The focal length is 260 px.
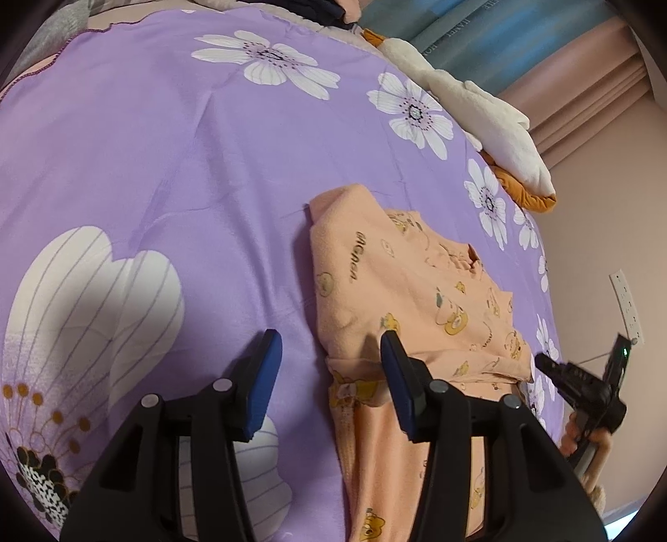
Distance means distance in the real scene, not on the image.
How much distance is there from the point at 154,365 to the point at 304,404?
0.07m

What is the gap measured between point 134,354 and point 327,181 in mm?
177

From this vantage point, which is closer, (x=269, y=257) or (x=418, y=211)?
(x=269, y=257)

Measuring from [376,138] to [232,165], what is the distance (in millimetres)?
245

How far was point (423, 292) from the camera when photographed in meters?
0.16

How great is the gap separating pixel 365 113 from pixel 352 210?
297 mm

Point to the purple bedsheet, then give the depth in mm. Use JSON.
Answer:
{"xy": [166, 146], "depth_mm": 118}

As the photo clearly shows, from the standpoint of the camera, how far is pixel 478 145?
1.958ft

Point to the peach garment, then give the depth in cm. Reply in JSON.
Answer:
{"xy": [399, 292], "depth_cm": 14.9}

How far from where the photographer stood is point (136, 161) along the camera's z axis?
0.336 feet

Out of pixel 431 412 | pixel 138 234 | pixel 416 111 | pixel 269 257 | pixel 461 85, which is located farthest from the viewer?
pixel 461 85

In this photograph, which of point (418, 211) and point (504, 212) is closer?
point (418, 211)

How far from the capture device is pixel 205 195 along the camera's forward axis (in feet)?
0.41

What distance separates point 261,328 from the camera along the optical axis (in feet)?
0.37

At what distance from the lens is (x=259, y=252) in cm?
13.2

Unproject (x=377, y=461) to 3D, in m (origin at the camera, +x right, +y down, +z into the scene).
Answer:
(0.023, 0.101, 0.108)

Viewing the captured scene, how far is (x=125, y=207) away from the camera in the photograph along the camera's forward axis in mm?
92

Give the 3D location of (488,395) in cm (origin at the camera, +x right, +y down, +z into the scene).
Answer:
(15.8, 12.6, 20.6)

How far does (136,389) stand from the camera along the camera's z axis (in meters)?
0.07
